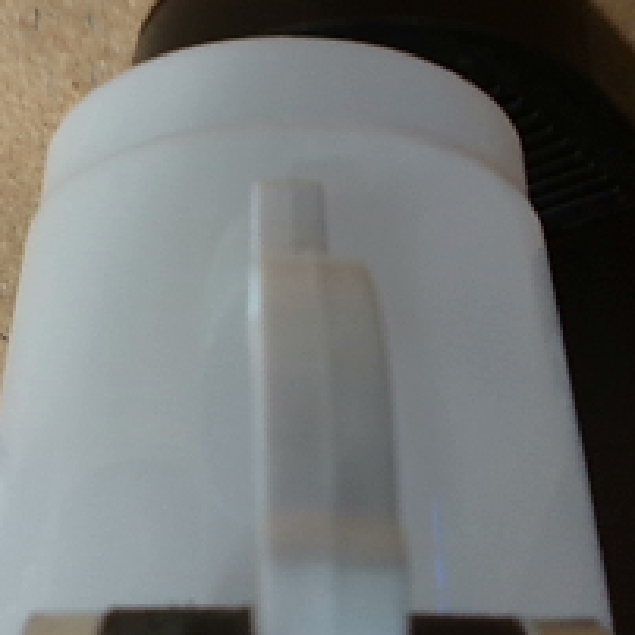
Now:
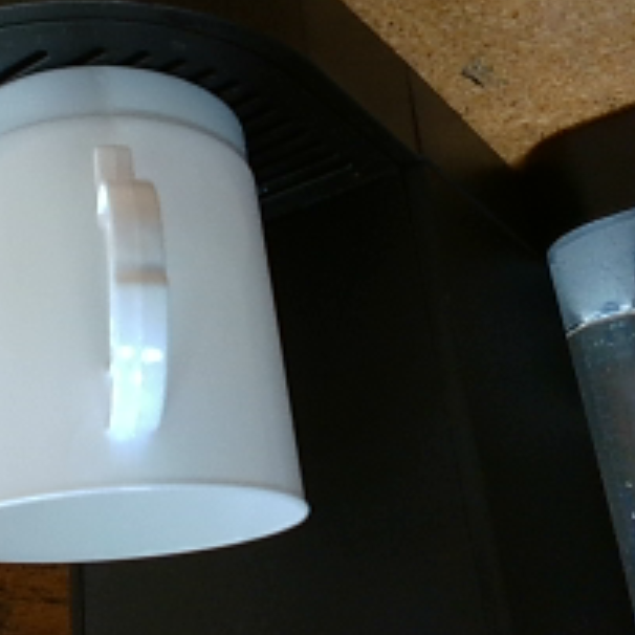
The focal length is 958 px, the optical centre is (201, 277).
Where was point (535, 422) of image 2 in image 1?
out of view
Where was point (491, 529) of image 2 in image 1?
out of view
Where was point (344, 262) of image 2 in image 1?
[603, 285]
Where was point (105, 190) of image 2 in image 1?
moved
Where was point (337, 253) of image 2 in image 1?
[596, 276]
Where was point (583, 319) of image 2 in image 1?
out of view
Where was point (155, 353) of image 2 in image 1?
moved
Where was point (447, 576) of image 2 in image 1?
out of view
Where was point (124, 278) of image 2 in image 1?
moved
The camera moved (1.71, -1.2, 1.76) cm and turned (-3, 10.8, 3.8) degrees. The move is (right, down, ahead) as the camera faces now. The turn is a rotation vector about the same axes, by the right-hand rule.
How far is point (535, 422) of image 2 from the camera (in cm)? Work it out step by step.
Match in image 1: out of view, so can't triangulate
Depth ≈ 23.4 cm
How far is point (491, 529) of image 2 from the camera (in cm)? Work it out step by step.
Match in image 1: out of view, so can't triangulate
Depth ≈ 19.4 cm
